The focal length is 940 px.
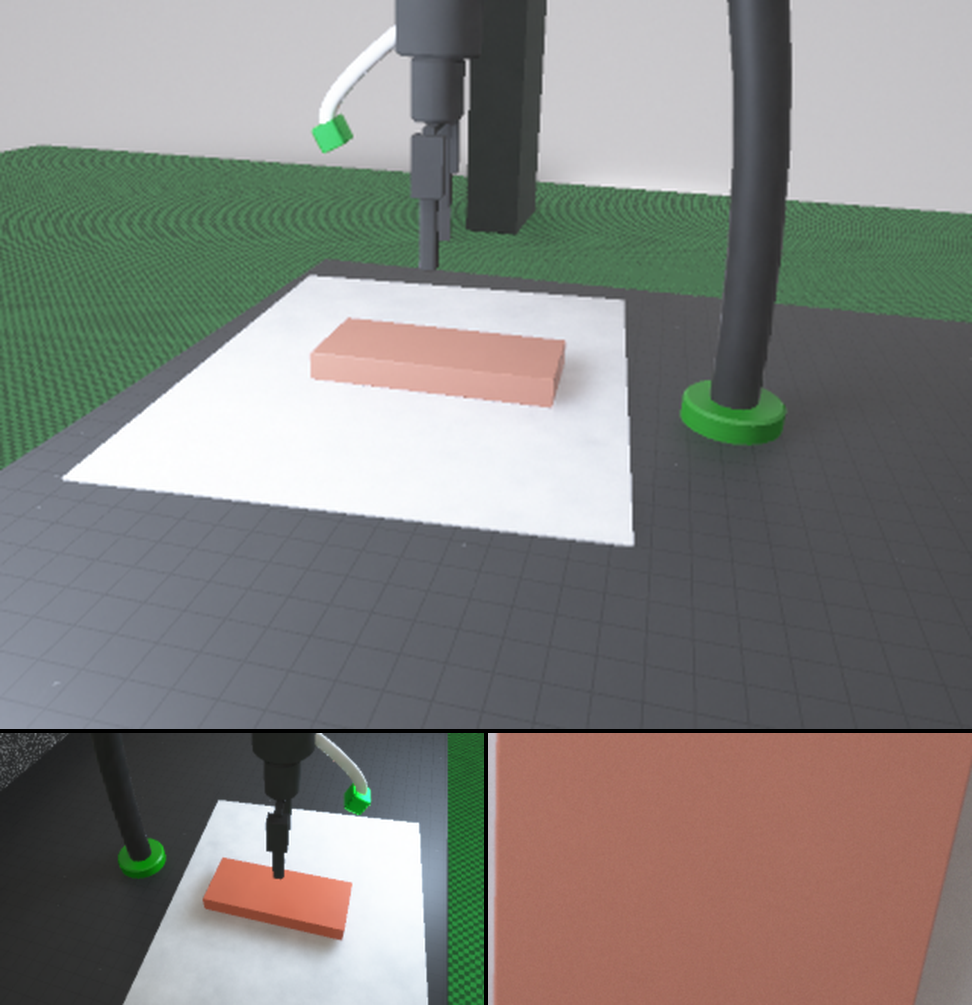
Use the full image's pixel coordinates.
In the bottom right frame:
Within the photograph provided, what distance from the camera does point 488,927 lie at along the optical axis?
247 mm

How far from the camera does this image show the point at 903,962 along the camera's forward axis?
8.70 inches

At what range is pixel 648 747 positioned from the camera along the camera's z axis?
7.72 inches

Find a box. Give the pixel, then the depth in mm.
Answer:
(721, 859), 208 mm

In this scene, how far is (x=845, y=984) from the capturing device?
0.22 m

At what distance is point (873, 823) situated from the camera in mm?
205

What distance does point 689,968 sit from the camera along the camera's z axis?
0.22 meters

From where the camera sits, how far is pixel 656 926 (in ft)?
0.70
